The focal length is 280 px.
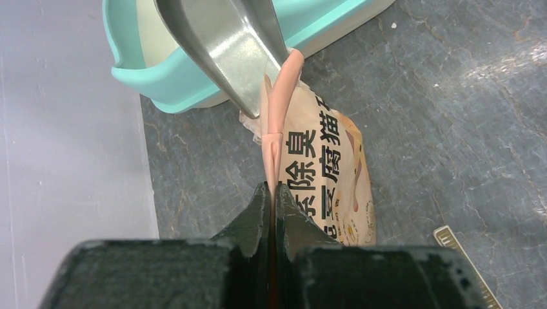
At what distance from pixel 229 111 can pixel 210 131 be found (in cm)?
5.9

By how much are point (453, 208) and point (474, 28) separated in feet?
0.702

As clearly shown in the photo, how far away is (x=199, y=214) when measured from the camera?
54.7cm

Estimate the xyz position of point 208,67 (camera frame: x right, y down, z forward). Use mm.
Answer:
(-56, -71, 223)

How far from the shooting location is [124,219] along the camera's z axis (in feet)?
1.880

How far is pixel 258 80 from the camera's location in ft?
0.749

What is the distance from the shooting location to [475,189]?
1.043ft

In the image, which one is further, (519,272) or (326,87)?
(326,87)

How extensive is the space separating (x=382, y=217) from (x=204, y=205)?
0.329m

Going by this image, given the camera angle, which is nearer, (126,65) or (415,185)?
(415,185)

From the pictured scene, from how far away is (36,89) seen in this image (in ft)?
1.651

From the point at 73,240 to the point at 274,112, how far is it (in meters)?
0.526

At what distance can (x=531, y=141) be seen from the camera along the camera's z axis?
0.964 ft

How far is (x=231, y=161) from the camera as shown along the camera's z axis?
1.664ft

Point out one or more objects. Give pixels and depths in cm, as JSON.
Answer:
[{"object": "scoop", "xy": [226, 45], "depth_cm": 22.4}, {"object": "pouch", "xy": [323, 167], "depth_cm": 18.9}]

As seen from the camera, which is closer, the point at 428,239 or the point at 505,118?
the point at 505,118

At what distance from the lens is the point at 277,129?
0.494 feet

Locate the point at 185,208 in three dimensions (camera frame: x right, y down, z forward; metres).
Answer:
(-0.189, 0.110, 0.568)
